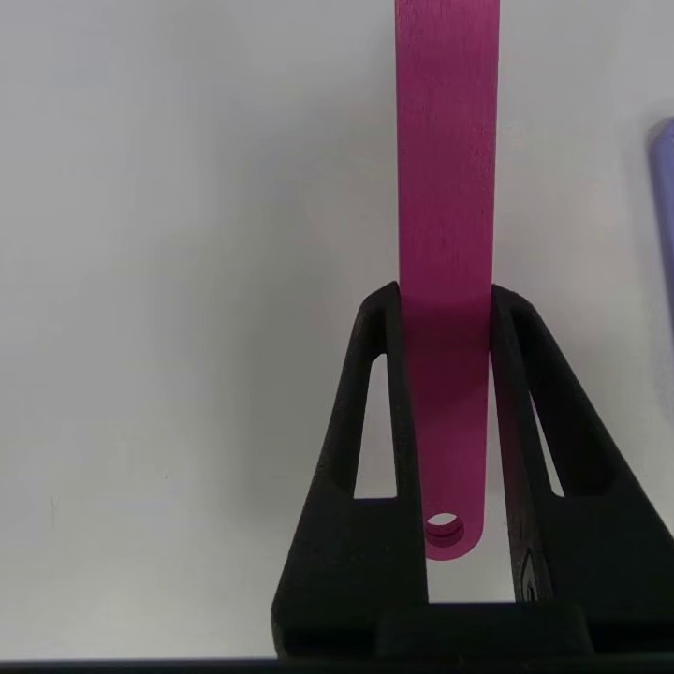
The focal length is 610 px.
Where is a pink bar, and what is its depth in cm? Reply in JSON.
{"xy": [447, 29], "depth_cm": 10.3}
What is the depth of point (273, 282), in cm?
17.4
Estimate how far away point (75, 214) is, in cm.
18.2
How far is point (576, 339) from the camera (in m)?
0.17
